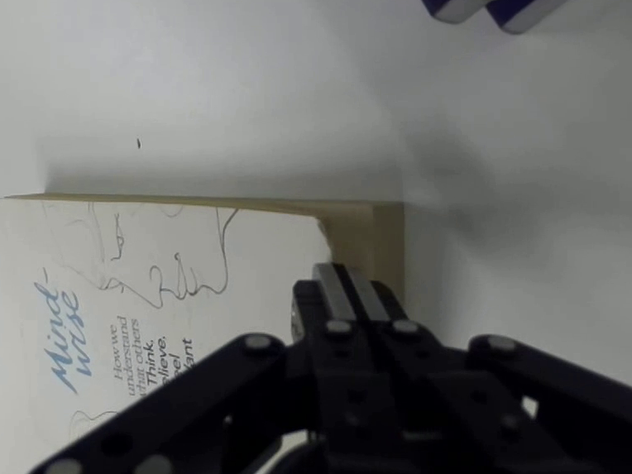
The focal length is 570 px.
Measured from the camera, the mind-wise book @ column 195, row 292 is 230 mm away.
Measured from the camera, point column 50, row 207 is 276 mm away.
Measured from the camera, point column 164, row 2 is 247 mm away.
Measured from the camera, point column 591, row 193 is 170 mm away.
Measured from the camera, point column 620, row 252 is 168 mm away.
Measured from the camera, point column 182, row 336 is 240 mm away.
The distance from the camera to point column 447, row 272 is 195 mm.
